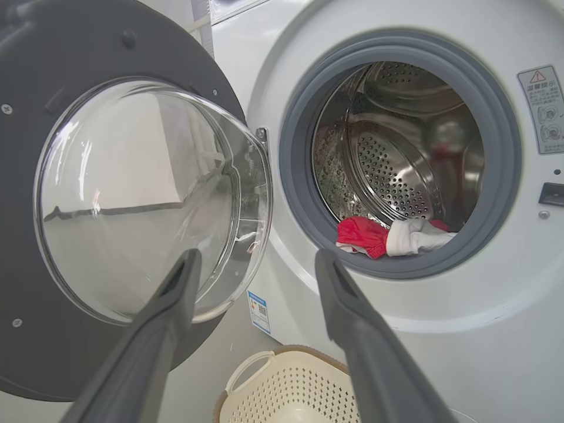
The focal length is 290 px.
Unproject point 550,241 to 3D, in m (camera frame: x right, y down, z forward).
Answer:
(0.272, 0.031, 0.313)

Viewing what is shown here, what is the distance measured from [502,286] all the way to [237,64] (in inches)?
19.57

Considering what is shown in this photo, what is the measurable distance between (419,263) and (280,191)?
0.26 meters

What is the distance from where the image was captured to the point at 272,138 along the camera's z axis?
524mm

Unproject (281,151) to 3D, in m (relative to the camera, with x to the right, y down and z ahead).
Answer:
(-0.004, -0.104, 0.517)

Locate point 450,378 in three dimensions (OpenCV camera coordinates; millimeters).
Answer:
(239, 236, 411)

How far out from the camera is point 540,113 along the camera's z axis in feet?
0.96

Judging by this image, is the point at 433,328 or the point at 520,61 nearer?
the point at 520,61

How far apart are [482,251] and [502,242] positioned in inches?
0.90

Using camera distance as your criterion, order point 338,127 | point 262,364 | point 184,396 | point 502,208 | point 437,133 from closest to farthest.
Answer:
point 502,208 < point 262,364 < point 184,396 < point 437,133 < point 338,127

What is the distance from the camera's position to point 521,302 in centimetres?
33.4

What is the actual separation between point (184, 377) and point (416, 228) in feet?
1.94

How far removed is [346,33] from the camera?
386mm

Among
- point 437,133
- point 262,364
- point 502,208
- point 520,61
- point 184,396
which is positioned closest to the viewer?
point 520,61

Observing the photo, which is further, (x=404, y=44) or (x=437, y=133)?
(x=437, y=133)

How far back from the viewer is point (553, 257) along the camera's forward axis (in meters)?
0.31

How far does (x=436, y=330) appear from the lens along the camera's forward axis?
1.336 ft

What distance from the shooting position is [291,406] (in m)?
0.55

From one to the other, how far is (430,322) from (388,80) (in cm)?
54.8

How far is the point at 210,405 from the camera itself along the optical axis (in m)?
0.56

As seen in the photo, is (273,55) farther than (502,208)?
Yes

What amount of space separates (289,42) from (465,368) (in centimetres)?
51.8

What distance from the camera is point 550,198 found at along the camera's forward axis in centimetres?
30.3
